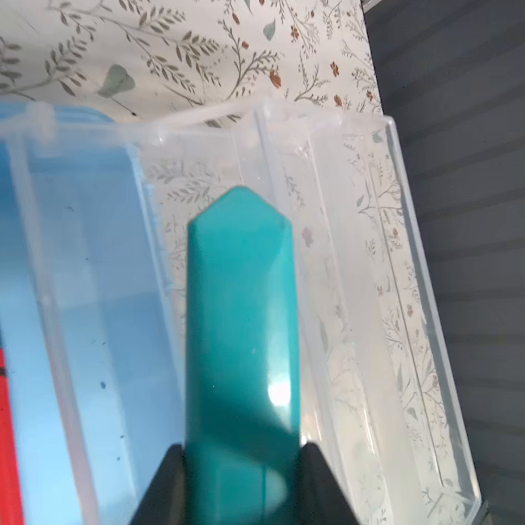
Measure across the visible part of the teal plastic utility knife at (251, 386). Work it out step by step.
Physical size ≈ 2.5 cm
Edge pixels: (186, 386), (299, 386)
Size in the image = 299 - 186 = 113 px
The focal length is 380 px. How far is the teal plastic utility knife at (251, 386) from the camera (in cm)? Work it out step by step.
Depth = focal length * physical size / size in the image = 380 * 2.5 / 113 = 8.4 cm
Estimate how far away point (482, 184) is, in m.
0.496
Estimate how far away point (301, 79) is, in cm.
40.4
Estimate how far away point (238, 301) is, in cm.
8.2
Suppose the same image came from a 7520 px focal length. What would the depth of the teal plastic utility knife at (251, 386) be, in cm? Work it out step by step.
Depth = focal length * physical size / size in the image = 7520 * 2.5 / 113 = 166.4 cm
